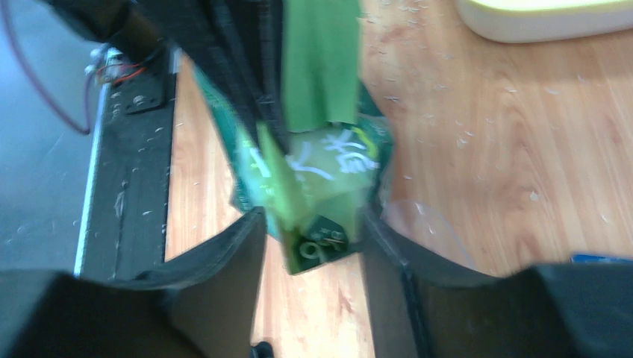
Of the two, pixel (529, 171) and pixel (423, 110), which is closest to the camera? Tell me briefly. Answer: Comparing how far pixel (529, 171) and pixel (423, 110) are from the camera, the nearer is pixel (529, 171).
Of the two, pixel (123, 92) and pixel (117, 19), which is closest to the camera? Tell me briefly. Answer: Comparing how far pixel (123, 92) and pixel (117, 19) are from the camera, the nearer is pixel (117, 19).
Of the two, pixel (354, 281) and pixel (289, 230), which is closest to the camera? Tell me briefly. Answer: Comparing how far pixel (354, 281) and pixel (289, 230) are from the camera, the nearer is pixel (289, 230).
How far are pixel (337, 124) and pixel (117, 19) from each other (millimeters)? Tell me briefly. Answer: The 3D distance between pixel (337, 124) and pixel (117, 19) comes to 356 mm.
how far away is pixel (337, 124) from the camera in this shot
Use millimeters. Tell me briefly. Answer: Seen from the camera, pixel (337, 124) lies at a depth of 191 mm.
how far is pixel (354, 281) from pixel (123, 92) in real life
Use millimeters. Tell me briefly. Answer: Pixel (354, 281) lies at a distance from pixel (123, 92) of about 403 mm.
